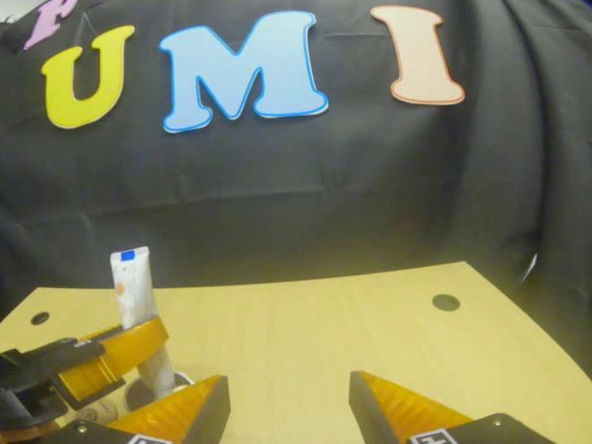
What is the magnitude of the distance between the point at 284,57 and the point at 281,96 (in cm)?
11.1

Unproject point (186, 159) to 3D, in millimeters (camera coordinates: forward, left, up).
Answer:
(599, 245, 163)

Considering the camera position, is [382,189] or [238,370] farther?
[382,189]

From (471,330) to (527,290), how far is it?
322 mm

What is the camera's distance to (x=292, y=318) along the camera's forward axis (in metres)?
0.444

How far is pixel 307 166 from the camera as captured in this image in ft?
1.952

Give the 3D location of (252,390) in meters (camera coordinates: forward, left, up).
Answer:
(0.296, 0.055, -0.238)

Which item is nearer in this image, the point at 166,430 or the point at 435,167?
the point at 166,430

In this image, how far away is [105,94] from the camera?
55.2 centimetres

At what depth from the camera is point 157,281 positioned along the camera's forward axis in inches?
26.56

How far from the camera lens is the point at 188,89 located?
559 millimetres

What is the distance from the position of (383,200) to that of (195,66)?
0.557 metres

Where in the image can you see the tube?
(137, 292)

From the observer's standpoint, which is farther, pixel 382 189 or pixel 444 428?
pixel 382 189

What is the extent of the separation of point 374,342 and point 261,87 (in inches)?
23.35

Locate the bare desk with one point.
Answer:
(297, 336)

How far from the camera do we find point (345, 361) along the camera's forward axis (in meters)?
0.341

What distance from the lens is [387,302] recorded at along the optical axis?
0.467 m

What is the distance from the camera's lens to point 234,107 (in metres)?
0.570
